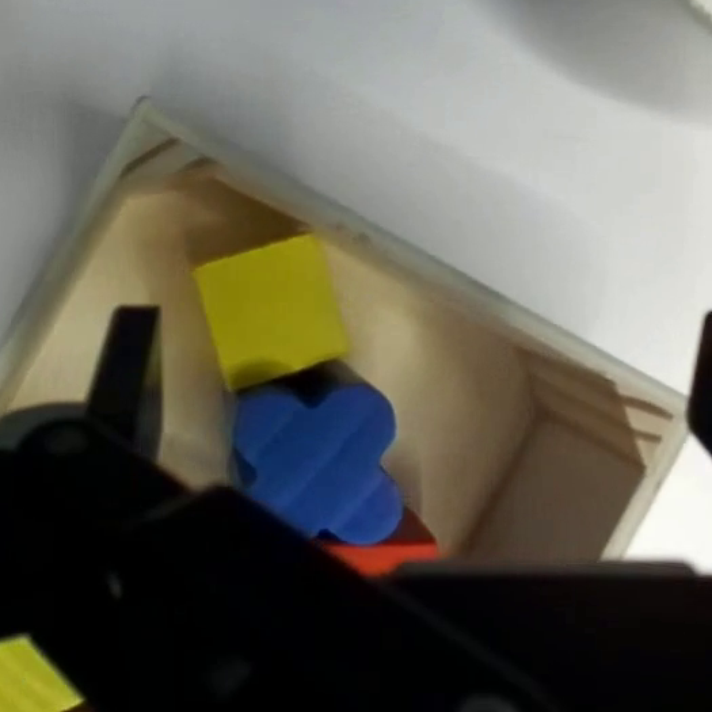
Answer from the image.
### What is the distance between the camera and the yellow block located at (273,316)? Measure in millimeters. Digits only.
225

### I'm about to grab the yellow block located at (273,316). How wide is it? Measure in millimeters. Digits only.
29

